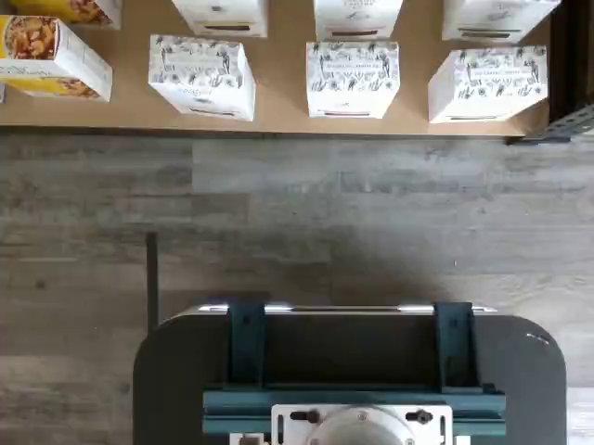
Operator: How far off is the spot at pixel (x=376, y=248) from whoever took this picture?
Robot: About 97.9 centimeters.
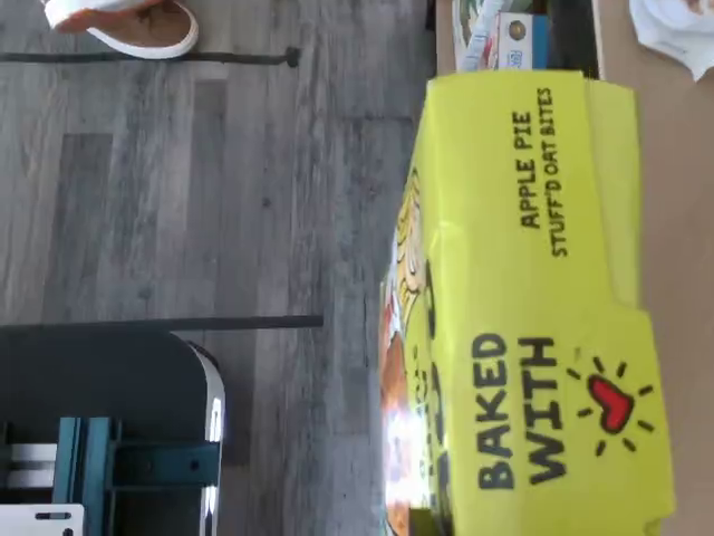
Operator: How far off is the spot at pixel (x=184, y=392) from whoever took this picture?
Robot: About 67.0 centimeters.
